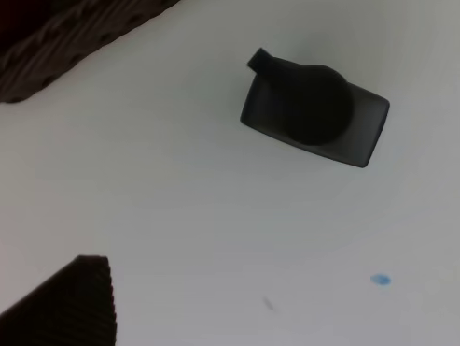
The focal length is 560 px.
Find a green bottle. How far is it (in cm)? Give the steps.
Position in the image: (313, 105)
Edge pixels: (281, 104), (337, 72)
Size in the image = sqrt((337 - 281)**2 + (104 - 72)**2) = 64 px
Real size ~ 2.5 cm
Distance = focal length * real size / size in the image = 560 * 2.5 / 64 = 21.9 cm
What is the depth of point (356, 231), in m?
0.337
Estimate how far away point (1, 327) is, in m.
0.090
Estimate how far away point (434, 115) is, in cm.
33.2
